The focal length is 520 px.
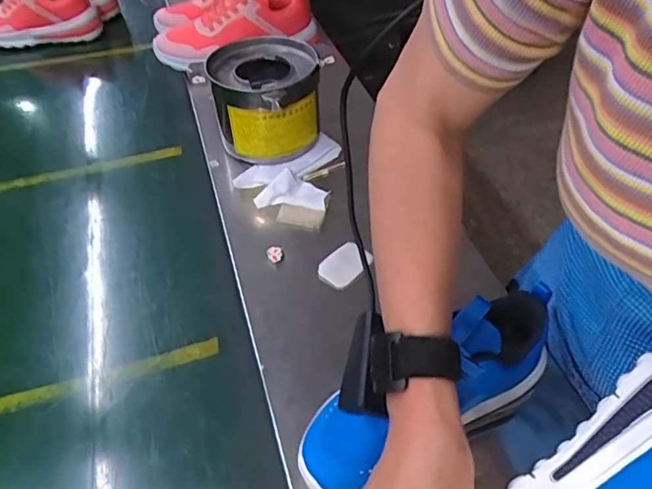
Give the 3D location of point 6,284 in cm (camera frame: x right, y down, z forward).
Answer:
(-36.3, 4.6, 58.6)

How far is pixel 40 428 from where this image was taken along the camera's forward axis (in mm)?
473

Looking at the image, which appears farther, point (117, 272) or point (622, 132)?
point (117, 272)

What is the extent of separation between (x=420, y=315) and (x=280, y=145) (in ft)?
1.311

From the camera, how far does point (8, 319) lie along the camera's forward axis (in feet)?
1.805

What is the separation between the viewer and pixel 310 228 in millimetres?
608

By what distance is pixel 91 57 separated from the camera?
0.989 m

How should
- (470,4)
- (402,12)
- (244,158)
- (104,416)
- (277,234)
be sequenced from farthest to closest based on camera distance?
(402,12) > (244,158) > (277,234) > (104,416) > (470,4)

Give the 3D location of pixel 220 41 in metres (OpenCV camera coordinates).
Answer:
(-0.170, -0.328, 0.831)

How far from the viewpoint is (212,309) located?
551mm

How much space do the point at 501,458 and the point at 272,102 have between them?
1.650 feet

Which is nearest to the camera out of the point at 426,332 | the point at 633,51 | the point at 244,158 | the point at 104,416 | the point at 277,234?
the point at 633,51

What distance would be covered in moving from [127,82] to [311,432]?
30.02 inches

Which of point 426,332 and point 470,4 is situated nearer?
point 470,4

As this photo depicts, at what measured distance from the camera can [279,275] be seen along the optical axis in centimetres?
56.9

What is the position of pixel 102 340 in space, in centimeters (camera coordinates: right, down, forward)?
(-23.2, 9.9, 53.6)

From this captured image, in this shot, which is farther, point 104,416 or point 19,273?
point 19,273

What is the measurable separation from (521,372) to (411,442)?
0.160m

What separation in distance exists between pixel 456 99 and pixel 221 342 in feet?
1.129

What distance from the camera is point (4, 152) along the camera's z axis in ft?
2.812

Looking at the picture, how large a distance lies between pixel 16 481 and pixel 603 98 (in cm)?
51.5

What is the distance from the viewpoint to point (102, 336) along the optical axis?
538 millimetres

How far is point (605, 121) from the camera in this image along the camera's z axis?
0.230 m
